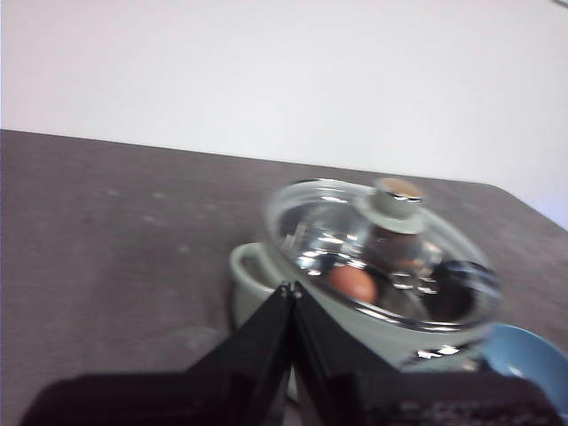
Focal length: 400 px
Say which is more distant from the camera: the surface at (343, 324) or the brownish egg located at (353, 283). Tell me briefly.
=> Farther: the brownish egg located at (353, 283)
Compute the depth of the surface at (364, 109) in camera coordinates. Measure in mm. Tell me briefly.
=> Estimated at 919 millimetres.
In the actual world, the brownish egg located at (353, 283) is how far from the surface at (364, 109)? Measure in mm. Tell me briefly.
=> approx 597 millimetres
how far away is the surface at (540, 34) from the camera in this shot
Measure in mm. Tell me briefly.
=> About 939 millimetres.
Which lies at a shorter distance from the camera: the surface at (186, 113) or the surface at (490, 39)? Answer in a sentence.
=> The surface at (186, 113) is in front.
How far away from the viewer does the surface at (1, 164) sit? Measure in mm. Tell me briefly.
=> Looks like 577 millimetres.
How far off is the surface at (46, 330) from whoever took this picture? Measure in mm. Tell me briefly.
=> Looks like 359 millimetres.
